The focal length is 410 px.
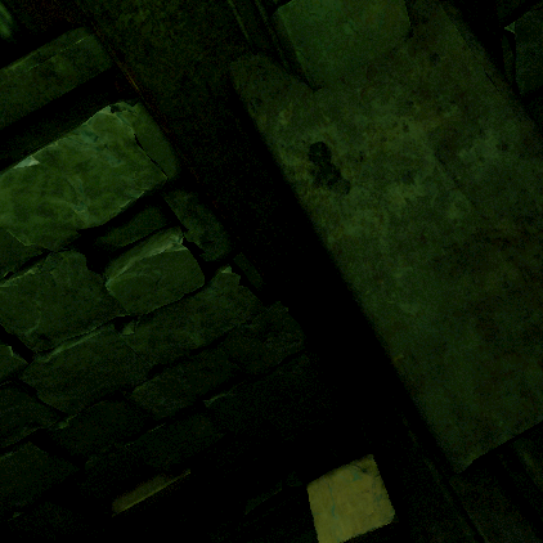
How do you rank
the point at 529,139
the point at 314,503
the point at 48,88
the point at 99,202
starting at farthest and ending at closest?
the point at 314,503, the point at 99,202, the point at 48,88, the point at 529,139

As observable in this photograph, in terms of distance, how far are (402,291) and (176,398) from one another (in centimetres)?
175

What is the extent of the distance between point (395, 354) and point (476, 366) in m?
0.29

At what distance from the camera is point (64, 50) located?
153 cm

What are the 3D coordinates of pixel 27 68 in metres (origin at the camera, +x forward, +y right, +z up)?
(1.54, -0.93, 0.78)

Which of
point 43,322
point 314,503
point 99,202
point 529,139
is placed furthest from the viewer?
point 314,503

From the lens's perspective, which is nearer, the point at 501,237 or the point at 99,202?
the point at 501,237

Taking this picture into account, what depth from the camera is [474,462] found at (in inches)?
59.1

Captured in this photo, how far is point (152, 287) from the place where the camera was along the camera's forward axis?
84.2 inches

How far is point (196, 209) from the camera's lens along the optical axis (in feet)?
6.73

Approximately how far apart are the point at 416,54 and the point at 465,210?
2.13ft

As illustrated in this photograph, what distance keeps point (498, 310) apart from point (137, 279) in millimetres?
1615

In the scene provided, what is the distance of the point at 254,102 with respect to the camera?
1.60 metres

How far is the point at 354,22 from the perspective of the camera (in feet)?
4.74

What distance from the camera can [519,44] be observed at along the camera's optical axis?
1907 millimetres

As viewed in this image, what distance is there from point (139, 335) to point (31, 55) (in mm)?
1402

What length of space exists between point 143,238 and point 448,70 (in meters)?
1.66

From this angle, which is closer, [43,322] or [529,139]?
[529,139]

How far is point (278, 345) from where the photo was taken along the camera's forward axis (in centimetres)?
261

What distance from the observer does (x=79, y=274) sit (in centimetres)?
212

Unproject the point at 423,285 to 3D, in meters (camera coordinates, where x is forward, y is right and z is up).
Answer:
(1.52, 0.57, -0.04)

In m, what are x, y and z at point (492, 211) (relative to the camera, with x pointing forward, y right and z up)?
(1.49, 0.83, 0.23)

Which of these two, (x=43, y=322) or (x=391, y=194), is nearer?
(x=391, y=194)
